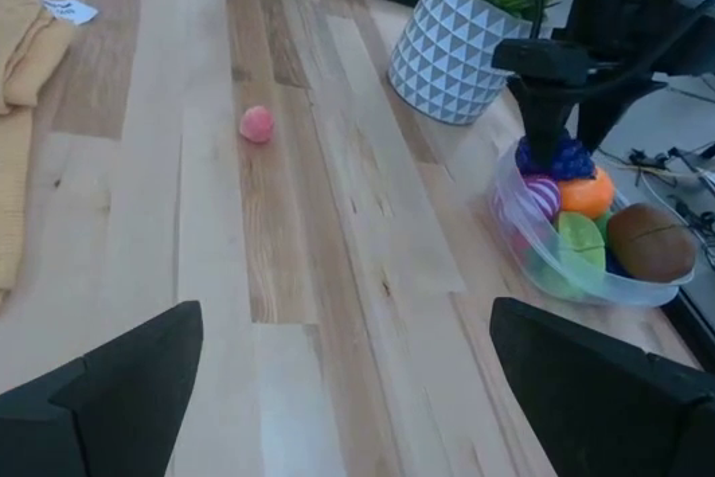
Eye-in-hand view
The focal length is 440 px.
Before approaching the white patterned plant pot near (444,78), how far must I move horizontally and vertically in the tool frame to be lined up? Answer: It's 132 mm to the right and 55 mm up in the gripper's frame.
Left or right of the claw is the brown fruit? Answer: Pretty sure it's right.
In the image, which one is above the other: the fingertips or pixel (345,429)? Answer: The fingertips appear above pixel (345,429) in the image.
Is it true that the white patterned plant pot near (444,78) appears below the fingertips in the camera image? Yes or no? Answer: No.
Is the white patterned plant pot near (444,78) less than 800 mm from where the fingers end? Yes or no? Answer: yes
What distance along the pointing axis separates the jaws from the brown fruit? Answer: Something like 225 mm.
